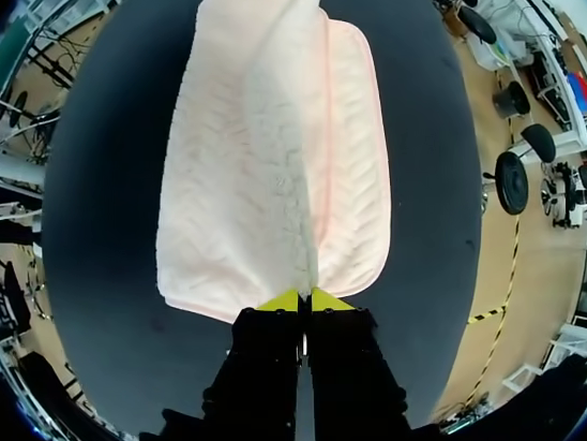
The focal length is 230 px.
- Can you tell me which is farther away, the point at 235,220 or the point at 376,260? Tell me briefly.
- Looks like the point at 376,260.
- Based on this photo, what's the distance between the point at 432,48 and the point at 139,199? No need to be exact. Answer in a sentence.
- The distance is about 46 cm.
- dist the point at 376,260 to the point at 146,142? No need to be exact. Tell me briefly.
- approx 29 cm
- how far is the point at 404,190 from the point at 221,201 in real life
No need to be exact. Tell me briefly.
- Around 19 cm.
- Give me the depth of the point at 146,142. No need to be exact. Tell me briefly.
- 21 cm, roughly.
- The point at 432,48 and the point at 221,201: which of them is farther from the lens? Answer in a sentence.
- The point at 432,48 is more distant.
